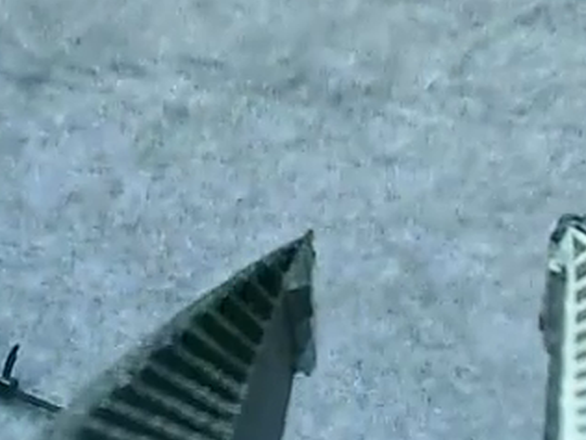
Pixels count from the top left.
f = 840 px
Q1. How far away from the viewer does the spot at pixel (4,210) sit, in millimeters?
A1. roughly 243 millimeters

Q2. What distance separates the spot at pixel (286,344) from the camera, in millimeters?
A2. roughly 122 millimeters

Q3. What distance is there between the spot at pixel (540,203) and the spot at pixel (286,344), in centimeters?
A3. roughly 12.1 centimeters

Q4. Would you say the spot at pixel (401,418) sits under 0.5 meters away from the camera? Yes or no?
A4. yes

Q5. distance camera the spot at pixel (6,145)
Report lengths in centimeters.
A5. roughly 24.8 centimeters

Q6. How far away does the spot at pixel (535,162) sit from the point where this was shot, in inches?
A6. roughly 8.8 inches

